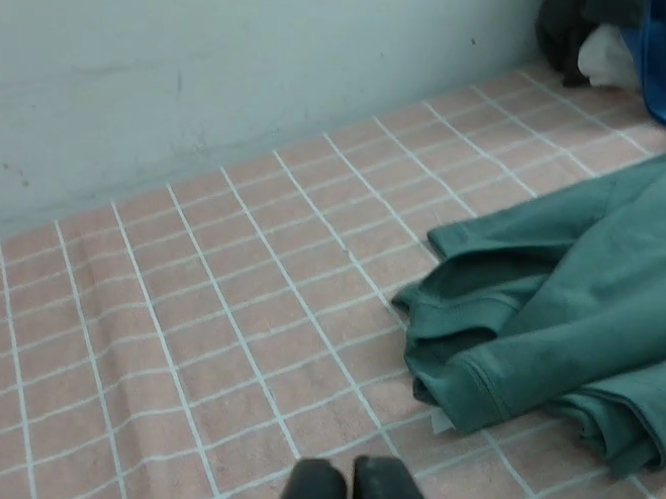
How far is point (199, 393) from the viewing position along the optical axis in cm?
55.6

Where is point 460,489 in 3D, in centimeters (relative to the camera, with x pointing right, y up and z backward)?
(6.5, -12.2, -45.9)

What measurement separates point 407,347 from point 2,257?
37.0 cm

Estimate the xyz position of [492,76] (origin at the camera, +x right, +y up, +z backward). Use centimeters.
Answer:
(14.7, 16.0, -85.3)

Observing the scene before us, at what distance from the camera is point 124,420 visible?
1.788 ft

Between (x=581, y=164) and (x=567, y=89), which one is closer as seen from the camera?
(x=581, y=164)

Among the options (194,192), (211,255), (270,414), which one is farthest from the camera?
(194,192)

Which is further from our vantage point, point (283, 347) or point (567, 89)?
point (567, 89)

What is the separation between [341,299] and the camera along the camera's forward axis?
0.609 m

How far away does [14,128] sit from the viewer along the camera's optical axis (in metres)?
0.711

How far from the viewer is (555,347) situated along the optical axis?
1.544 feet

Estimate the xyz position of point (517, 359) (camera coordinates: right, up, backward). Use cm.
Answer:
(9.6, -5.7, -47.2)

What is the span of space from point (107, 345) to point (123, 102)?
21.8cm

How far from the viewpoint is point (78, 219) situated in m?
0.762

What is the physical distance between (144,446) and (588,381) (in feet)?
0.818

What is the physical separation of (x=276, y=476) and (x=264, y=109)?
381 mm

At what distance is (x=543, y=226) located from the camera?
1.926 ft

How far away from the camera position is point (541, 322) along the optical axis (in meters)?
0.515

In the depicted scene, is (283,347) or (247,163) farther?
(247,163)

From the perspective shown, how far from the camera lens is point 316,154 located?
78.5 centimetres

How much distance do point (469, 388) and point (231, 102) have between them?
0.388m

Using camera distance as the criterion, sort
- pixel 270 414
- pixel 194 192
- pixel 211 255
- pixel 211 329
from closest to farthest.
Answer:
1. pixel 270 414
2. pixel 211 329
3. pixel 211 255
4. pixel 194 192

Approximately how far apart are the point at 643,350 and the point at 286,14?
0.414 m
